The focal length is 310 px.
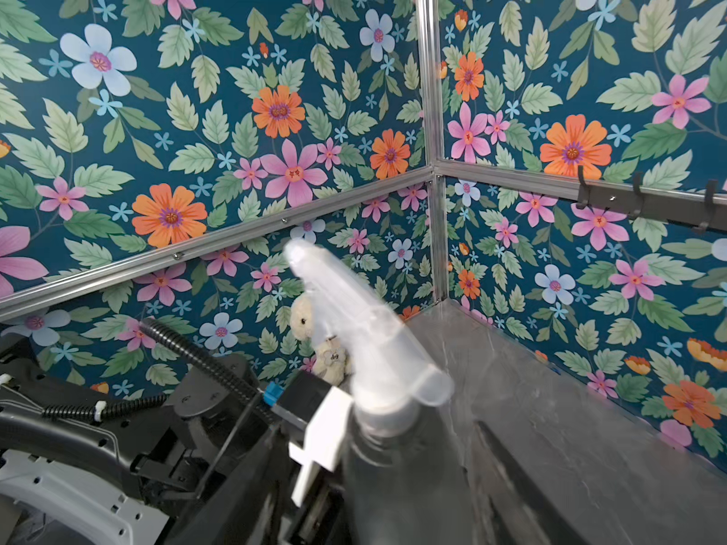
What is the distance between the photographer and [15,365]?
29.8 centimetres

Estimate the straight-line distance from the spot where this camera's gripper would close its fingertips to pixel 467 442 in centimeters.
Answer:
59.6

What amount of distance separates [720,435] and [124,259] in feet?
3.413

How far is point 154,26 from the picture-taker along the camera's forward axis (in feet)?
1.581

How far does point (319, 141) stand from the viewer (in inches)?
26.20

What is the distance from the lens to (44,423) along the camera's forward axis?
0.286 metres

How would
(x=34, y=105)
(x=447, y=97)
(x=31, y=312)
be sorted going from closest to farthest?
(x=34, y=105), (x=31, y=312), (x=447, y=97)

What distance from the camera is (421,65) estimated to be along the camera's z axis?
0.717 meters

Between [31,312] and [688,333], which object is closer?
[688,333]

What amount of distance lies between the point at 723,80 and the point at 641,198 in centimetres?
14.4

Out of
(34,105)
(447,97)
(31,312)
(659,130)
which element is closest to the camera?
(659,130)

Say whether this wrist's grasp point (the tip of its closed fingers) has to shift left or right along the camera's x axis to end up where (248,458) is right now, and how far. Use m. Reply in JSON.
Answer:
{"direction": "left", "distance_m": 0.033}

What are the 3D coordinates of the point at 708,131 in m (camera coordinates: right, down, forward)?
(0.444, -0.170, 0.380)

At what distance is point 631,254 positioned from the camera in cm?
50.7

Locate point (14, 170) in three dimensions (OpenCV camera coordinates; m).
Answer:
(-0.519, -0.141, 0.463)

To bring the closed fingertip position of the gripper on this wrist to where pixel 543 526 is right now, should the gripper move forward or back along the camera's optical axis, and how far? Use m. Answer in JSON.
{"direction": "back", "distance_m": 0.035}

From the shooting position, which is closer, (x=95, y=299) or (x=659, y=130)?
(x=659, y=130)

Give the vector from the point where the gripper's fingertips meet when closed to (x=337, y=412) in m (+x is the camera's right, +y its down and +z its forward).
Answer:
(-0.017, 0.027, 0.084)

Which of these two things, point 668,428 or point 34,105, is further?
point 668,428

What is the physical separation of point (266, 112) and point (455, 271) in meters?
0.637

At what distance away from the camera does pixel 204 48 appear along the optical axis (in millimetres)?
521

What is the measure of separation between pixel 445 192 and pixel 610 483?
2.142 feet

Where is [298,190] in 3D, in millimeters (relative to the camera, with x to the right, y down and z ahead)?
(-142, -172, 679)

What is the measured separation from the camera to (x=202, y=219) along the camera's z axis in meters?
0.607

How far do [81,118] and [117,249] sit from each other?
0.201 meters

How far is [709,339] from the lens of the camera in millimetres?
456

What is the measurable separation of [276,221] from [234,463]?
1.651 feet
